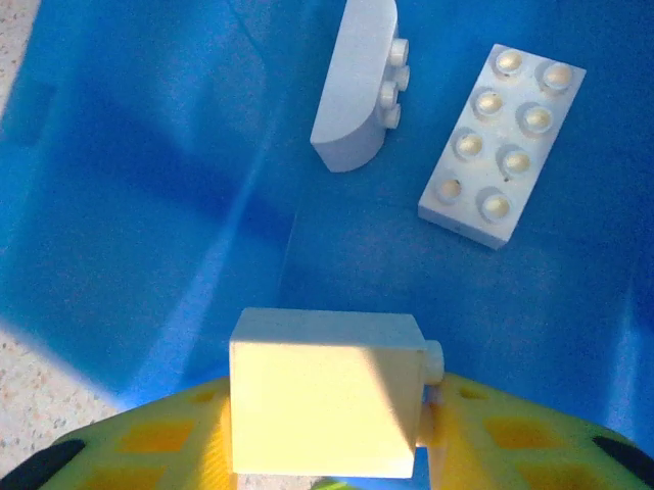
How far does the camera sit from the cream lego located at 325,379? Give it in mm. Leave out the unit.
77
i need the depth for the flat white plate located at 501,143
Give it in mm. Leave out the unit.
133
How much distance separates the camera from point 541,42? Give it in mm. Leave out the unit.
154
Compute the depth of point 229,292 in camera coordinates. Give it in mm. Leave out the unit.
127
